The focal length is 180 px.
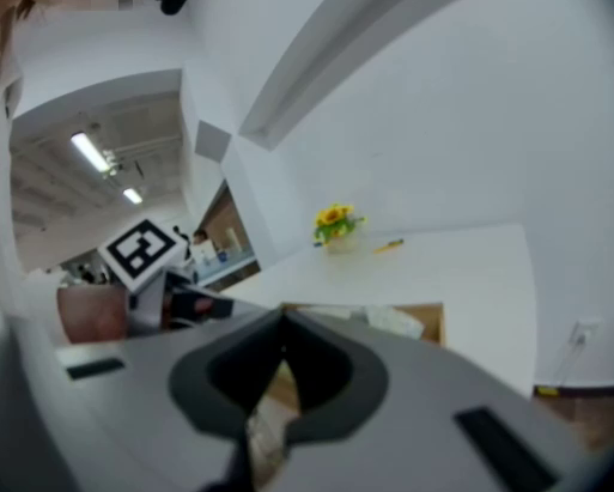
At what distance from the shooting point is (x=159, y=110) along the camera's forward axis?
172.6 centimetres

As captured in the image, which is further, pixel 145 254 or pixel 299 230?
pixel 299 230

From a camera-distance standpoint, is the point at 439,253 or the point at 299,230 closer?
the point at 439,253

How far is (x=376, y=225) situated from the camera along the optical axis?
670 mm

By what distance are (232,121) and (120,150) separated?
266.9 cm

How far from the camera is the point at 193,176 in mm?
2523

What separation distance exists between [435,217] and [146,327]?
2.135ft

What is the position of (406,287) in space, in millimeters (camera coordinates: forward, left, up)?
(353, -202, -87)

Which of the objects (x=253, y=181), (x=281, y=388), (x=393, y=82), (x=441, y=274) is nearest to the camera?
(x=281, y=388)

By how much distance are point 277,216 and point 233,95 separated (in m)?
0.694

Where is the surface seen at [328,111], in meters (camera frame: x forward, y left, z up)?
(0.571, -0.094, 0.495)

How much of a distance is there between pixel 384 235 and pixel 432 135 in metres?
0.366

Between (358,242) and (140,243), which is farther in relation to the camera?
(358,242)

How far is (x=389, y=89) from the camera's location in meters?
0.393

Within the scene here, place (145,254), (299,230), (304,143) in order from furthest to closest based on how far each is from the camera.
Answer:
1. (299,230)
2. (304,143)
3. (145,254)

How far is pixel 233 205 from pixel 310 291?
5.882ft

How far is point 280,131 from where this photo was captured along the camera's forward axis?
0.805m

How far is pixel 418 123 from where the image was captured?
0.399 metres

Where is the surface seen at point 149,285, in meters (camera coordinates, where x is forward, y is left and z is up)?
(0.105, 0.115, -0.033)

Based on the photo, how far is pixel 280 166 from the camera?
0.944 meters

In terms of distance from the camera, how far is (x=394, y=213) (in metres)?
0.593

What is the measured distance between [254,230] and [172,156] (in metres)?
3.855

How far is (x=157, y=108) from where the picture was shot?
5.426 ft
